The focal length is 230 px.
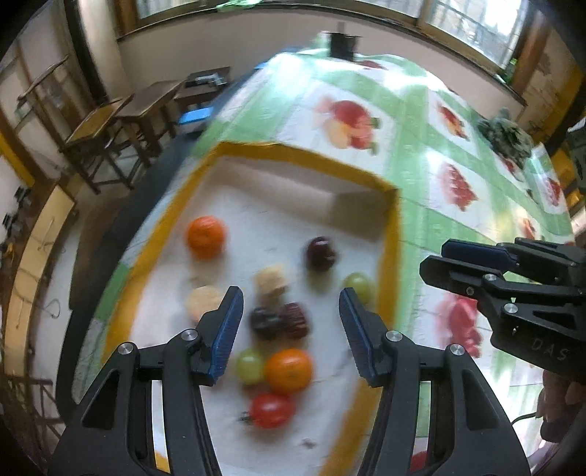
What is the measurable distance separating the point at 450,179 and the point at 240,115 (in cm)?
30.8

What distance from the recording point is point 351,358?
164 mm

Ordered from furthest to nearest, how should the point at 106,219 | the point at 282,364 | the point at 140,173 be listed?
the point at 140,173, the point at 106,219, the point at 282,364

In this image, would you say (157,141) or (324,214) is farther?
(157,141)

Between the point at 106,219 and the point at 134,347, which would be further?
the point at 106,219

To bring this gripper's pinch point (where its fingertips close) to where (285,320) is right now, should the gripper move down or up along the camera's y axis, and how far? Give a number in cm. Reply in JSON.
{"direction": "down", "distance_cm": 2.7}

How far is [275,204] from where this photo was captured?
217mm

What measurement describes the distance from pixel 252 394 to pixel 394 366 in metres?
0.14

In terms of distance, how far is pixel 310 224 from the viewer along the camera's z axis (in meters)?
0.21

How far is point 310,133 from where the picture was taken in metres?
0.25

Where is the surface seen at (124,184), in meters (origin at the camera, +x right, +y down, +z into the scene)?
(-1.015, -0.332, 1.080)

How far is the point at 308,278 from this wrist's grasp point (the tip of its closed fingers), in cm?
6.4

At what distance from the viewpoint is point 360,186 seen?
0.20 metres

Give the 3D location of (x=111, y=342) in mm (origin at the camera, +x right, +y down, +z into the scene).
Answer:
(-138, 80, 119)

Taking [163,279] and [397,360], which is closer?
[397,360]

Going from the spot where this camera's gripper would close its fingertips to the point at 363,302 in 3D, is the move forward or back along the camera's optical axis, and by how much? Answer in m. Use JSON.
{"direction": "forward", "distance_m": 0.041}

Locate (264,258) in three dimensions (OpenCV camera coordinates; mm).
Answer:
(-22, 17, 196)

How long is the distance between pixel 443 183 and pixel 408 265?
0.15 meters

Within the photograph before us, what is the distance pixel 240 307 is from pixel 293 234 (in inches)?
4.23

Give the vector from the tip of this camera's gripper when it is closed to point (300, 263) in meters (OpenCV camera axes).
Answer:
(0.009, -0.014, 0.066)

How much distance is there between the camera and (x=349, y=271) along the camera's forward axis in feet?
0.65

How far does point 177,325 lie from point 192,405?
0.455 feet

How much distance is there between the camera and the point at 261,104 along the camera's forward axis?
254mm

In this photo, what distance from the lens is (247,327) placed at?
0.561 feet

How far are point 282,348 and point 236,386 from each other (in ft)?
0.17

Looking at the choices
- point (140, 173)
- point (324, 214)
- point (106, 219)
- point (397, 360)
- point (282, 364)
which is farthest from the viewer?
point (140, 173)

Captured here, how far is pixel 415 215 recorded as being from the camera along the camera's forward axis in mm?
234
